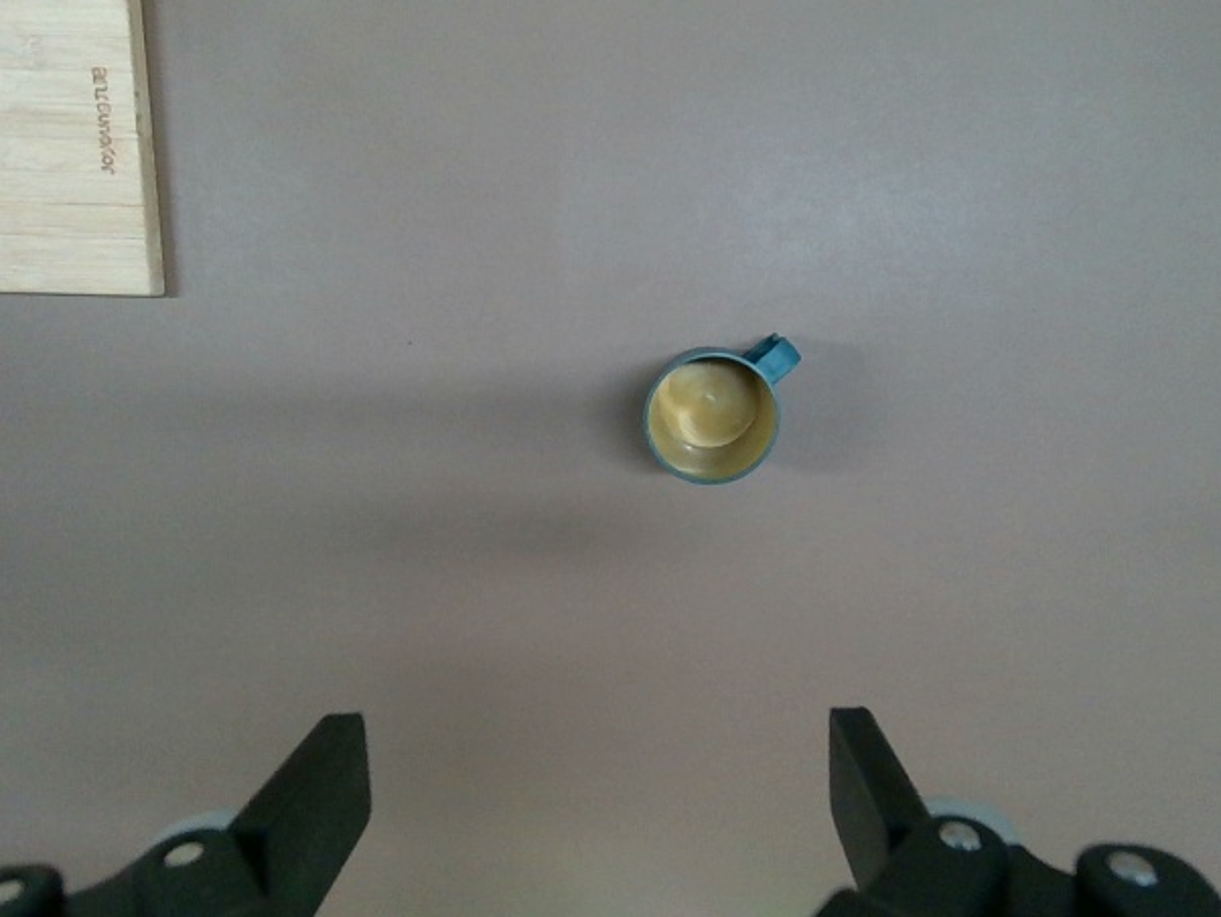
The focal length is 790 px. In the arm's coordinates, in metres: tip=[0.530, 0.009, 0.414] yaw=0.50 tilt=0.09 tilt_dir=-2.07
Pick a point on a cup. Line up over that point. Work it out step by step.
Cup: pixel (712, 414)
Where the gripper would land: (678, 420)
Error right in the picture ≈ 0.025 m
Error up in the picture ≈ 0.004 m
Picture right, in the arm's axes = (cos(yaw), sin(yaw)) = (cos(0.50), sin(0.50)) = (0.878, 0.479)
Picture up, in the arm's axes = (-sin(yaw), cos(yaw)) = (-0.479, 0.878)
Move = error right × picture right + error up × picture up = 0.025 × (0.878, 0.479) + 0.004 × (-0.479, 0.878) = (0.020, 0.015) m
Target = tip + move = (0.530, 0.009) + (0.020, 0.015) = (0.550, 0.024) m
Length of the move = √(0.020² + 0.015²) = 0.025 m
Lined up before moving (within 0.02 m)? 0.025 ≥ 0.02, so no
